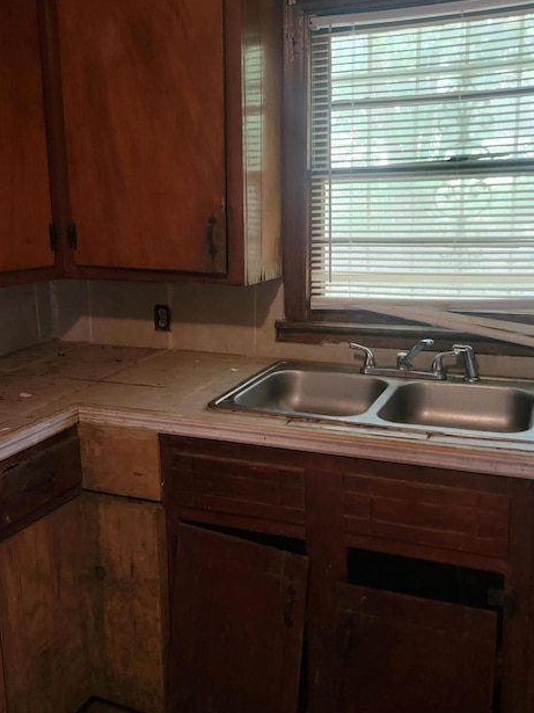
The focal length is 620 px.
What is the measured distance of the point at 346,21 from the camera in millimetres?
1861

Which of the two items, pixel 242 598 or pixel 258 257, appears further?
pixel 258 257

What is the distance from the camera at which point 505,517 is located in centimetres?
137

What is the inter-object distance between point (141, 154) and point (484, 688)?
1.63 m

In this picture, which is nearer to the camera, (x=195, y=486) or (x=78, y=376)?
(x=195, y=486)

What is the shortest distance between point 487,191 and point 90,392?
1.31 meters

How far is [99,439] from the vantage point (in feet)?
5.54

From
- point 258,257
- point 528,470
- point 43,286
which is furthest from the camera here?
point 43,286

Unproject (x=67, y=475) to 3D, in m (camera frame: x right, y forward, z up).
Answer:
(-0.53, 1.67, -0.32)

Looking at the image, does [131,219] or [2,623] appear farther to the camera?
[131,219]

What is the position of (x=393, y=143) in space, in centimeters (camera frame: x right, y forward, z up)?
(39, 190, 66)

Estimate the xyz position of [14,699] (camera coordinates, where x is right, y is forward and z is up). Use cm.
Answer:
(-62, 156, -84)

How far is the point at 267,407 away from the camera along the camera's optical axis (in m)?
1.93

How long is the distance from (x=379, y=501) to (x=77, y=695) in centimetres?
106

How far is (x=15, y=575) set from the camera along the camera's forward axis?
5.04 feet

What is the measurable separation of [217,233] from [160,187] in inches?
8.9

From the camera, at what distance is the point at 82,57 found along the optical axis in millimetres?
1817

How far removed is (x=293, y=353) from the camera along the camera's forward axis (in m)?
2.13

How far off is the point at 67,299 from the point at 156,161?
2.72 feet

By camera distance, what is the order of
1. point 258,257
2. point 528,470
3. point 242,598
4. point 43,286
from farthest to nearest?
1. point 43,286
2. point 258,257
3. point 242,598
4. point 528,470

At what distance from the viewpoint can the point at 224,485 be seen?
1.60m

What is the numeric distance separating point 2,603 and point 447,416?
1278mm

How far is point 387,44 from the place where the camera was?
1.85m
